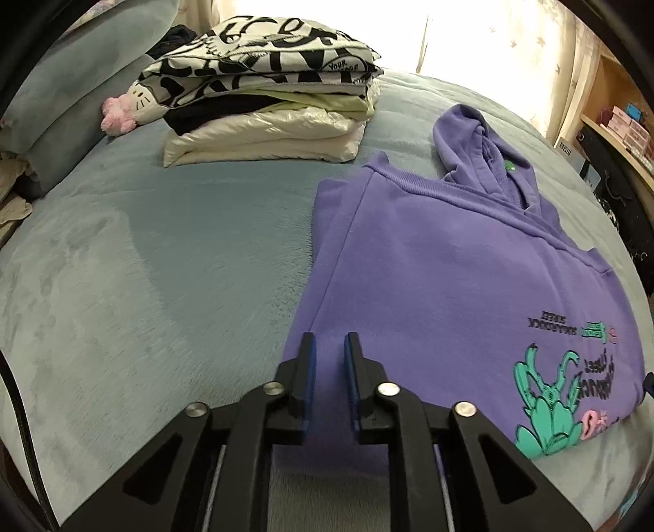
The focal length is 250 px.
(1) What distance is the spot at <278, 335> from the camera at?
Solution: Roughly 6.2 in
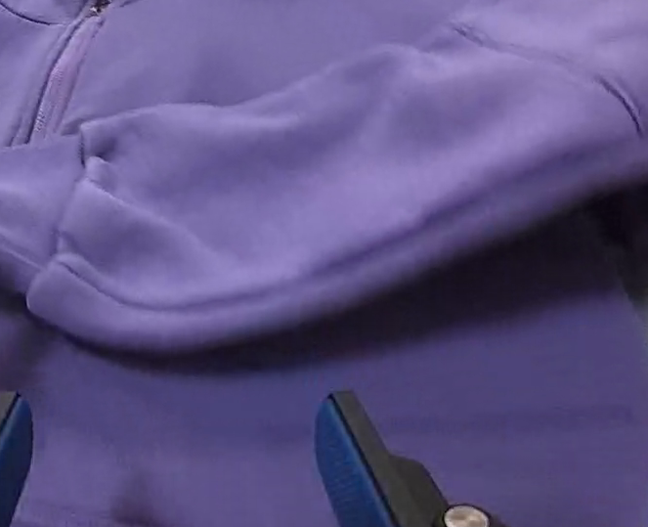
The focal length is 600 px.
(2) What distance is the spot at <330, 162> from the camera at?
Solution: Roughly 8.2 in
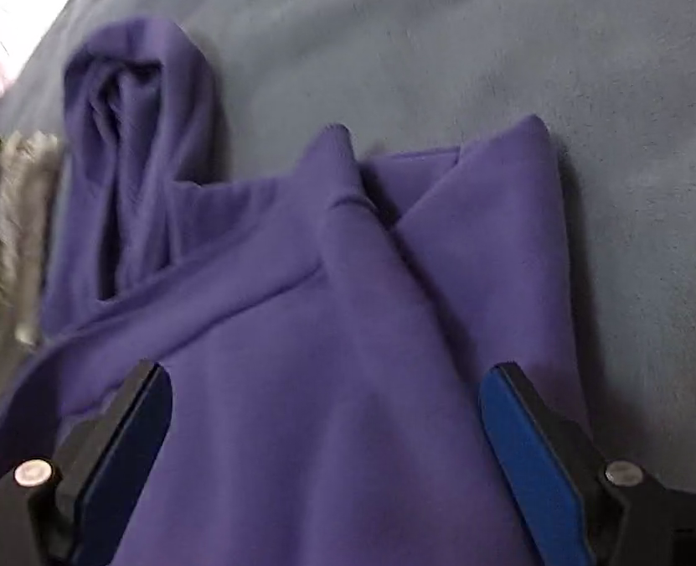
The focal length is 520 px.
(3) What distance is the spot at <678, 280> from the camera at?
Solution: Roughly 4.8 in
